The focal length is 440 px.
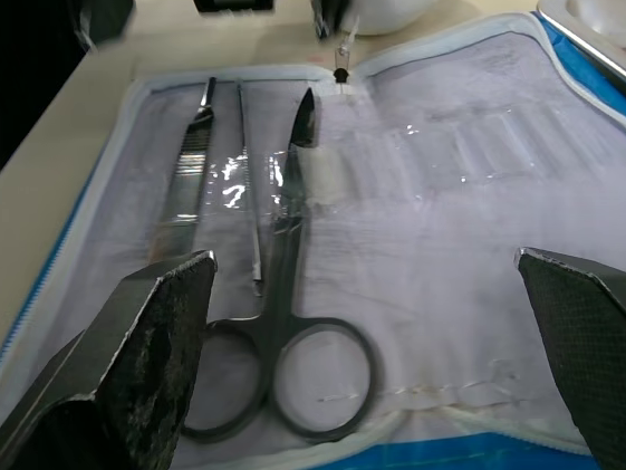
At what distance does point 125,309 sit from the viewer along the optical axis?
0.07 m

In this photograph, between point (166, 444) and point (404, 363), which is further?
point (404, 363)

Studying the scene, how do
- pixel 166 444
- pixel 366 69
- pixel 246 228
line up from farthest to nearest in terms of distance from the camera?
pixel 366 69 > pixel 246 228 > pixel 166 444

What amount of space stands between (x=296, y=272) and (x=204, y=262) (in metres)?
0.02

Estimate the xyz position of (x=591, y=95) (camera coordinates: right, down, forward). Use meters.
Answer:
(0.095, -0.047, 0.146)

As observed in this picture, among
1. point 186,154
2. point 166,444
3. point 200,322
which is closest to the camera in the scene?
point 166,444

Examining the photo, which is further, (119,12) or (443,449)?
(119,12)

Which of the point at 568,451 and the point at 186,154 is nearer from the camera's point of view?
the point at 568,451

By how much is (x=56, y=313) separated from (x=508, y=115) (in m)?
0.14

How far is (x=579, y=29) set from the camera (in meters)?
0.18

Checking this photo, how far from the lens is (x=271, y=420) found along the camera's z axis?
8.3 cm

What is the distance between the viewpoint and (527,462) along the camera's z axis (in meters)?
0.07

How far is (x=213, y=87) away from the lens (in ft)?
0.56

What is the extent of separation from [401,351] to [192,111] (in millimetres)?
116

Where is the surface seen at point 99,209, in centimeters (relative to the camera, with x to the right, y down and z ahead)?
(-6.0, -0.7, 12.3)

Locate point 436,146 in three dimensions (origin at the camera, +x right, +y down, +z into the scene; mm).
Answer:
(39, -28, 137)

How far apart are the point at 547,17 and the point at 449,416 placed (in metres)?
0.20

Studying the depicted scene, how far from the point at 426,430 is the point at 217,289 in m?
0.06

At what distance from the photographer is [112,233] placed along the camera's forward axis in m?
0.12

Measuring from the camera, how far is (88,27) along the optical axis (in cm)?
12.9

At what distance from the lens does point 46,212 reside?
0.453 feet

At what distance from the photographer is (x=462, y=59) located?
0.17 meters

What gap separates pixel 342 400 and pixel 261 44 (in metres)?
0.19
